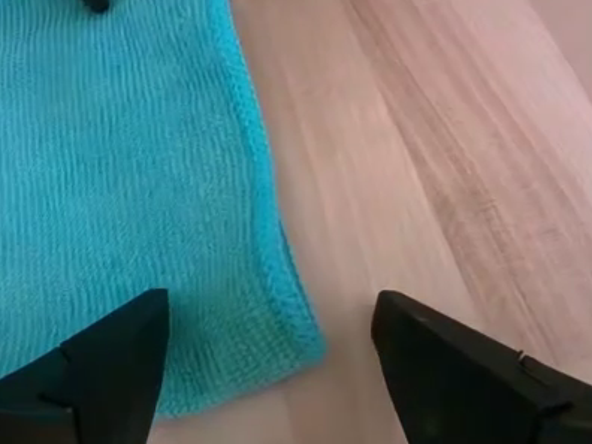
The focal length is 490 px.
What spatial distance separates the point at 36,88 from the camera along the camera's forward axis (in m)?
0.13

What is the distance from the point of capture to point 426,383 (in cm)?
8.7

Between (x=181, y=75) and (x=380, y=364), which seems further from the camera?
(x=181, y=75)

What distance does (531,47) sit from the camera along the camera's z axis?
13.4 centimetres

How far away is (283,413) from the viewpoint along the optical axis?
0.10m

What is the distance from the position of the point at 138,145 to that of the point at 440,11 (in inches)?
3.55

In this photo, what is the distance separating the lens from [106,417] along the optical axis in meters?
0.06

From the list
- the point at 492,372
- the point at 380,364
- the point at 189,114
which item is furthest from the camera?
the point at 189,114

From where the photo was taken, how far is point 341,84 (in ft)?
0.43

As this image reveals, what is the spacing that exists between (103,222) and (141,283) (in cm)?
2.0

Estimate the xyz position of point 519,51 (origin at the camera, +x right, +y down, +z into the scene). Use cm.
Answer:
(5.7, -4.4, 13.4)

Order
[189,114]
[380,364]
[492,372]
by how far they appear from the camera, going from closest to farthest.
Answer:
[492,372], [380,364], [189,114]

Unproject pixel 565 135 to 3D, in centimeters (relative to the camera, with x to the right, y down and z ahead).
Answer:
(6.4, -2.1, 12.6)

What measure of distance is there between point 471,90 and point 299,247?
0.06 metres

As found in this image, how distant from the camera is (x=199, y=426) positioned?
0.340ft

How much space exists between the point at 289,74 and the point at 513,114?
57 mm

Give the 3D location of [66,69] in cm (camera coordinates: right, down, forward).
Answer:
(-6.8, -4.5, 13.6)

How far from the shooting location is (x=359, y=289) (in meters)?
0.11

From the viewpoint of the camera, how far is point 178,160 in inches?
4.91

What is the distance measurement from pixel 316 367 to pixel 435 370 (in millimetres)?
32

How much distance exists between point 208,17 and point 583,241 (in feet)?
0.37

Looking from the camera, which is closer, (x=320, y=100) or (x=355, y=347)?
(x=355, y=347)
